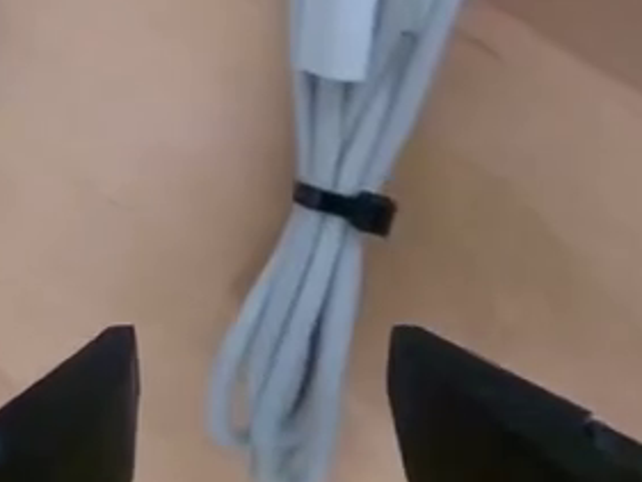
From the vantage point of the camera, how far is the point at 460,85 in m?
0.14

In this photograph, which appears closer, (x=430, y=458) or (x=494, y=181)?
(x=430, y=458)

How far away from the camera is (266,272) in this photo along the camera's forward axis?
135 mm

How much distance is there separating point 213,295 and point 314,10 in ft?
0.19

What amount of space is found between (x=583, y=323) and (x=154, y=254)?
0.08 m

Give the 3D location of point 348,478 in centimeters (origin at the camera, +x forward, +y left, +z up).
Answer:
(15.2, -0.5, -4.8)

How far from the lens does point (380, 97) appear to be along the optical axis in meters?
0.12

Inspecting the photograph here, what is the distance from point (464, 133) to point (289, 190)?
0.03 metres

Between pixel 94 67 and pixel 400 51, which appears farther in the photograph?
pixel 94 67

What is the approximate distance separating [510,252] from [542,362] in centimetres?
2.1

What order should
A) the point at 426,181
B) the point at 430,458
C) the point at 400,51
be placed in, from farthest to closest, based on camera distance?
1. the point at 426,181
2. the point at 400,51
3. the point at 430,458

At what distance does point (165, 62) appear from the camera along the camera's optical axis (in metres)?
0.14

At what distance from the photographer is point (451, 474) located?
0.09 meters

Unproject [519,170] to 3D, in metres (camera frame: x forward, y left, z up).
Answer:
(0.138, -0.034, 0.013)

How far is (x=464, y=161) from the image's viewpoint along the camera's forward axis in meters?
0.14

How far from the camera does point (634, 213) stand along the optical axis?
0.452 ft

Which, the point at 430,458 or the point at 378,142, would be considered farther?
the point at 378,142

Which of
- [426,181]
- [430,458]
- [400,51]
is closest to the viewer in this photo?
[430,458]

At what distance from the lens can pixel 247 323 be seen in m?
0.14

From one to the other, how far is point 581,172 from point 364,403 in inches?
2.29

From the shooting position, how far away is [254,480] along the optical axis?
14.1cm

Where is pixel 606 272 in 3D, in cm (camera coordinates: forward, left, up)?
(14.0, -4.9, -0.6)
